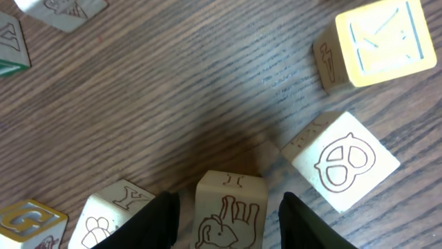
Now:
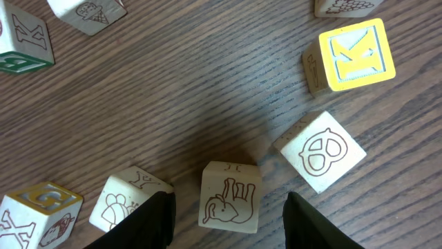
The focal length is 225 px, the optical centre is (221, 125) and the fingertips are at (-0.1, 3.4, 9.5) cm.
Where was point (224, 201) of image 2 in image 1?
[221, 223]
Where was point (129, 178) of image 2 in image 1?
[113, 197]
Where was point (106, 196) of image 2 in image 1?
[86, 219]
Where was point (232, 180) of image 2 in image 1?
[231, 199]
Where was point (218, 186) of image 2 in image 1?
[215, 205]
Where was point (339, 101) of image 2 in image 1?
[359, 97]
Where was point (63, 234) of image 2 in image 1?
out of view
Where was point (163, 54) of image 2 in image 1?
[151, 50]
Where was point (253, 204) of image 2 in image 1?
[257, 228]
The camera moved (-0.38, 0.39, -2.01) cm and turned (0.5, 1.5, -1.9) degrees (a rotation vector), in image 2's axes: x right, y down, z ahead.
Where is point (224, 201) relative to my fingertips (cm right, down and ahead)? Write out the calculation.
In image 1: (221, 223)
Lens distortion: small
Corrected for the turn = (221, 223) rotated by (-0.5, -1.5, 1.9) degrees = (212, 225)
Disparity in y = 225 - 201 = 24 px
Pixels from centre = 225 - 125 = 100 px
Depth = (focal length * move down - pixels from centre * move ahead) / disparity = (225 * 0.39 - 100 * (-2.01)) / 24 = (87.75 - (-201)) / 24 = 288.75 / 24 = 12.0 cm
Right of the camera = (x - centre x) * depth / focal length = (224 - 221) * 12.0 / 225 = 0.2 cm
Down from the camera = (y - centre y) * depth / focal length = (201 - 125) * 12.0 / 225 = 4.1 cm
From the fingertips = (right, down, depth) - fingertips = (0.2, 4.1, 12.0) - (-0.1, 3.4, 9.5) = (0.3, 0.7, 2.5) cm
Between the fingers? no
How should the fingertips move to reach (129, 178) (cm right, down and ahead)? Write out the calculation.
In image 1: (113, 197)
Lens distortion: small
Corrected for the turn = (113, 197) rotated by (-0.5, -1.5, 1.9) degrees = (103, 196)
Disparity in x = 103 - 129 = -26 px
Pixels from centre = 103 - 221 = -118 px
Depth = (focal length * move right - pixels from centre * move ahead) / disparity = (225 * (-0.38) - (-118) * (-2.01)) / (-26) = (-85.5 - 237.18) / (-26) = -322.68 / (-26) = 12.4 cm
Right of the camera = (x - centre x) * depth / focal length = (129 - 221) * 12.4 / 225 = -5.1 cm
Down from the camera = (y - centre y) * depth / focal length = (178 - 125) * 12.4 / 225 = 2.9 cm
From the fingertips = (right, down, depth) - fingertips = (-5.1, 2.9, 12.4) - (-0.1, 3.4, 9.5) = (-5.0, -0.5, 2.9) cm
Between the fingers? no
